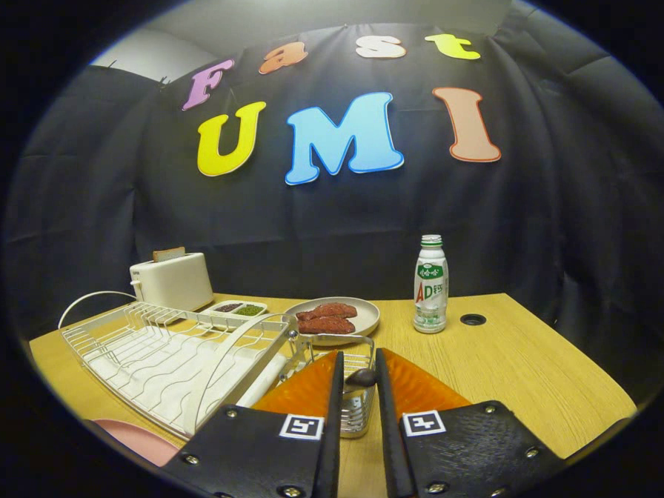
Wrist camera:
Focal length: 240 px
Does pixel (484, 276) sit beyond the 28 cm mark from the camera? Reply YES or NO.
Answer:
YES.
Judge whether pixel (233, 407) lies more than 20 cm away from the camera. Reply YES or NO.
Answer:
NO.
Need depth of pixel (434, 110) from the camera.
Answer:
Roughly 54.7 cm.
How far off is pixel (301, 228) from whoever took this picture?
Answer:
Roughly 69.0 cm.
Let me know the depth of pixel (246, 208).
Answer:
Roughly 73.7 cm.
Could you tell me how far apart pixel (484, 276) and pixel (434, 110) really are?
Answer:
Roughly 56.7 cm.
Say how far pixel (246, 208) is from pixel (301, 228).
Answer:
Roughly 21.2 cm.
